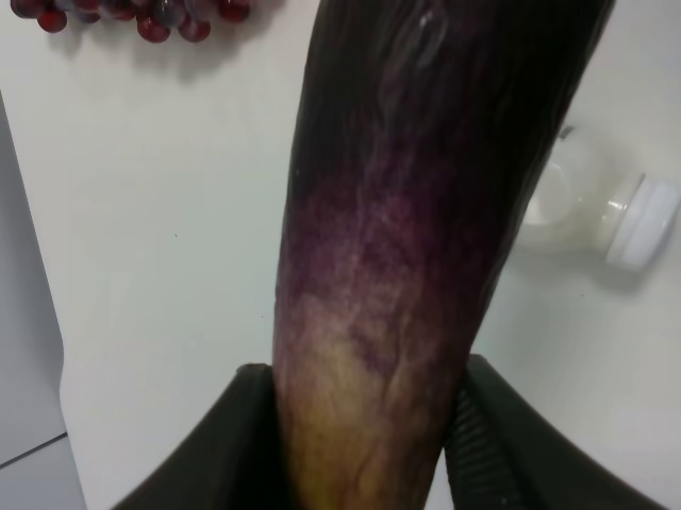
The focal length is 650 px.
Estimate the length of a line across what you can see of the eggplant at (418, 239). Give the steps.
Physical size ≈ 3.2 cm
Opposite edges: (288, 190), (499, 270)
Size in the image = √((499 - 288)² + (270 - 190)²) = 226 px
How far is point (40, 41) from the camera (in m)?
0.467
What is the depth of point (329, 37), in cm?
8.2
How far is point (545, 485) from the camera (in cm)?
7.9
